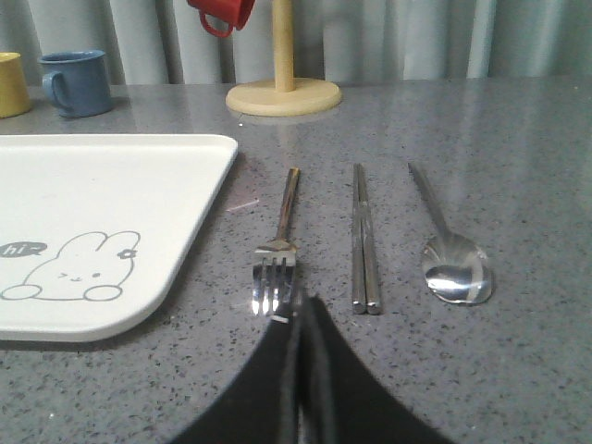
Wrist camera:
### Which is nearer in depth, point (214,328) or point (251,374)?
point (251,374)

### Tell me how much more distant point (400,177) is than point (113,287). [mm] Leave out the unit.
119

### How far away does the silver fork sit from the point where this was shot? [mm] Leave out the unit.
261

